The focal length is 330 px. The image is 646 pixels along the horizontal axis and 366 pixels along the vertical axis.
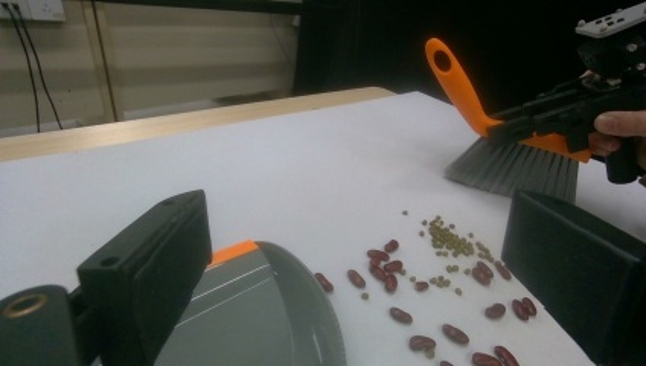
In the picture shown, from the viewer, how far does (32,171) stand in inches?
11.14

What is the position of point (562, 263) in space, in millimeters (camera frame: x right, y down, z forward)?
(54, 18, 73)

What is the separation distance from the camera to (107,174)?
295 mm

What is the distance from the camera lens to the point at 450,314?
223mm

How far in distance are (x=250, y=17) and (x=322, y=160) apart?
4.572 feet

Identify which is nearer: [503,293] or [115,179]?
[503,293]

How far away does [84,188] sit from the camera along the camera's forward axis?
27.5 centimetres

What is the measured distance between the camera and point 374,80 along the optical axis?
1.410m

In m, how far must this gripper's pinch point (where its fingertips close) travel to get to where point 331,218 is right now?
0.181

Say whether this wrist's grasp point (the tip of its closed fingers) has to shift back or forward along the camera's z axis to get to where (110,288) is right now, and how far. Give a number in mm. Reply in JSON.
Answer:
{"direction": "back", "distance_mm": 59}

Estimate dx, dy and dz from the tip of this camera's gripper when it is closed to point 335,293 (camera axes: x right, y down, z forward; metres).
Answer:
(-0.001, 0.069, 0.113)

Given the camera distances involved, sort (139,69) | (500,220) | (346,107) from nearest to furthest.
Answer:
(500,220) < (346,107) < (139,69)

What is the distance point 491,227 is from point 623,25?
0.200 meters

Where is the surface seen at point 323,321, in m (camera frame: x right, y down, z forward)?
(0.001, 0.075, 0.179)

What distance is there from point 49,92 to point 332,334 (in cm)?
141.7

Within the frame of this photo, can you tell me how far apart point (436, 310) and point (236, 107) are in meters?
0.422

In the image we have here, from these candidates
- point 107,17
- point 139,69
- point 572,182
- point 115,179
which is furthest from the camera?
point 139,69

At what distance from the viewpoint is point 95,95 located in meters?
1.250

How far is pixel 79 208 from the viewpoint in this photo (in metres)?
0.255

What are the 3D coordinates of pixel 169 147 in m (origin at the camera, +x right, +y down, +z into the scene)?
(-0.163, -0.038, 0.352)

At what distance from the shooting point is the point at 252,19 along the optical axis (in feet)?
4.992

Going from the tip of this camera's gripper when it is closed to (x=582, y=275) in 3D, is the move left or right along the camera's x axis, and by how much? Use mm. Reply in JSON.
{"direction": "right", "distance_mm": 43}

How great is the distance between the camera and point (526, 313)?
231mm

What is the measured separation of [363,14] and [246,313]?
1474 millimetres

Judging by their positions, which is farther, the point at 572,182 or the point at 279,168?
the point at 572,182

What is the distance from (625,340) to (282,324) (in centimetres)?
16.6

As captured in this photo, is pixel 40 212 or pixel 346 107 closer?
pixel 40 212
